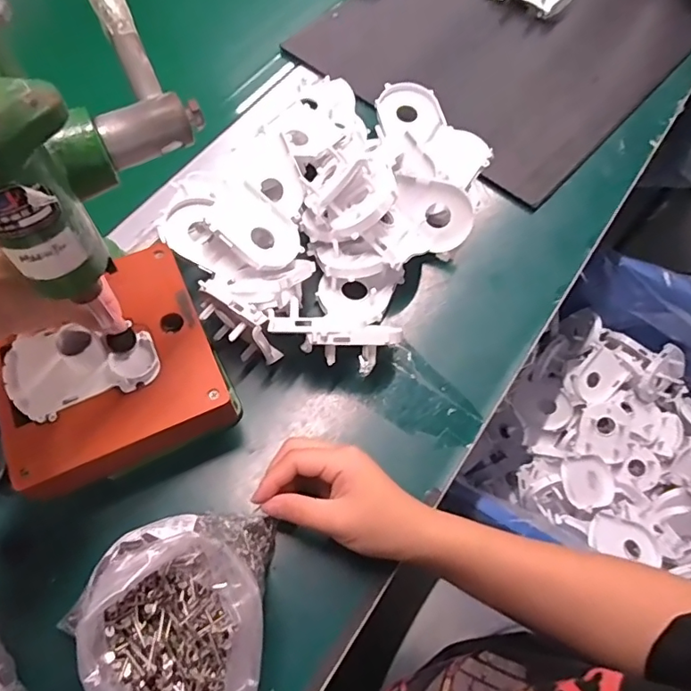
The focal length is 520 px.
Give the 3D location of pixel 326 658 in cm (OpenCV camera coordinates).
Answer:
(-1.3, 20.9, 34.4)

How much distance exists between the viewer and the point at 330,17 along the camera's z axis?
0.64 m

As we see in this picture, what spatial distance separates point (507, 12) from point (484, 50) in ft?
0.26

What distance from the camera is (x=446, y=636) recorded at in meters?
0.51

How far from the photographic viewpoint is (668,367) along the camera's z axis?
75.3 cm

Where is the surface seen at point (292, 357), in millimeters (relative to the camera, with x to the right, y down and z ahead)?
(-47, 10, 439)

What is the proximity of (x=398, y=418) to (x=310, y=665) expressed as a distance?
0.619 feet

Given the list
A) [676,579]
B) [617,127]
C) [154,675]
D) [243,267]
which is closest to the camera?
[154,675]

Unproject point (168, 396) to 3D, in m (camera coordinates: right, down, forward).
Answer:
(-0.126, 0.036, 0.357)

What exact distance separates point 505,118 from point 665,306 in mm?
336

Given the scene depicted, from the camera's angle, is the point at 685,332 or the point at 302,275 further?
the point at 685,332

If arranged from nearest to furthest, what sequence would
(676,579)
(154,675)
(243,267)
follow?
(154,675) < (676,579) < (243,267)

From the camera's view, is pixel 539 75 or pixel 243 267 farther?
pixel 539 75

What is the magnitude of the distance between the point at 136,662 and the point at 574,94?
0.67m

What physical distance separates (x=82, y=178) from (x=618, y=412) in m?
0.71

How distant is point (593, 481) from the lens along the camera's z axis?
0.68m

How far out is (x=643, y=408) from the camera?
756 mm

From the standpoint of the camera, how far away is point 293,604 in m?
0.35

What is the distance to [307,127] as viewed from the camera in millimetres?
518

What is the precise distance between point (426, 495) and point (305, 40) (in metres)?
0.54

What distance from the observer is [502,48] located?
62.7 centimetres

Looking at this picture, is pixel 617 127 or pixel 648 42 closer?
pixel 617 127

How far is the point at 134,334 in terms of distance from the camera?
0.37 m
